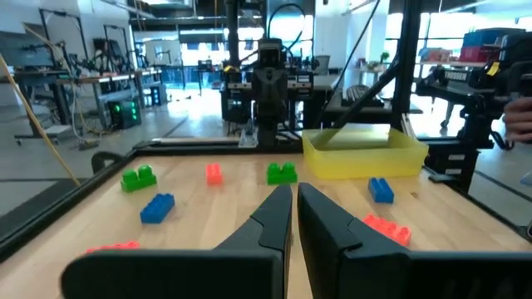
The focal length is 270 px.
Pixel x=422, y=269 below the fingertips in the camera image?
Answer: yes
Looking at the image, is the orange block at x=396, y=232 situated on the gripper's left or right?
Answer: right
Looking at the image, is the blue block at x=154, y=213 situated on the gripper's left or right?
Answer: left
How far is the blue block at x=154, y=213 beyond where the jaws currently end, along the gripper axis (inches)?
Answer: 10.8 inches
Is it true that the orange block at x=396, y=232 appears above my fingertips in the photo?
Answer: no
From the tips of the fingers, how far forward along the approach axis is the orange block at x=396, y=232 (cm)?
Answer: 21.5 centimeters
